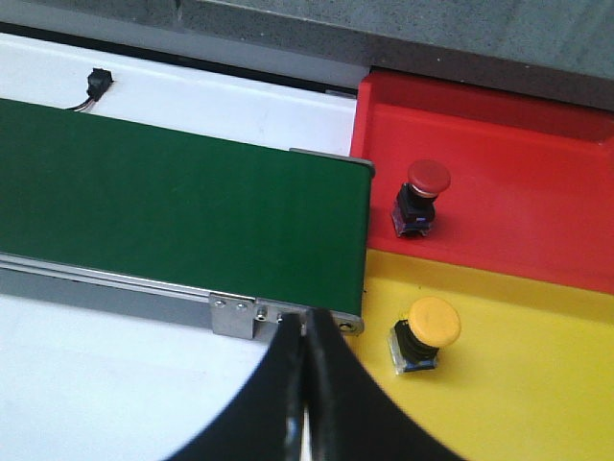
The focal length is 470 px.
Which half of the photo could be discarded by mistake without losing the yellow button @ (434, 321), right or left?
left
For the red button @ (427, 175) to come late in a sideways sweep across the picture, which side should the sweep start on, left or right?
left
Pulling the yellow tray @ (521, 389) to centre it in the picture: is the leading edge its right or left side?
left
